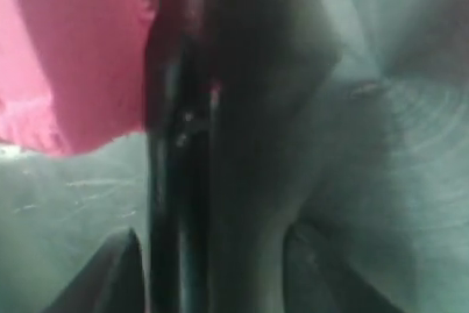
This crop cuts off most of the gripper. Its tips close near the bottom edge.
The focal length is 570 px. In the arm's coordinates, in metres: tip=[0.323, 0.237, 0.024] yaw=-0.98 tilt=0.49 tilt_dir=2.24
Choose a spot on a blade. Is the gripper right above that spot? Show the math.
Blade: at (177, 248)
Going straight down, the gripper lands at: (204, 310)
Error right in the image ≈ -0.005 m
Error up in the image ≈ 0.016 m
Image right, in the arm's axes = (cos(yaw), sin(yaw)) = (cos(-0.98), sin(-0.98)) = (0.557, -0.830)
Image up, in the arm's axes = (-sin(yaw), cos(yaw)) = (0.830, 0.557)
Move = error right * image right + error up * image up = -0.005 * (0.557, -0.830) + 0.016 * (0.830, 0.557) = (0.010, 0.013) m
Goal = tip + move = (0.323, 0.237) + (0.010, 0.013) = (0.333, 0.250) m
Distance to move = sqrt(0.010^2 + 0.013^2) = 0.016 m
Lined up (within 0.02 m)? 0.016 < 0.02, so yes
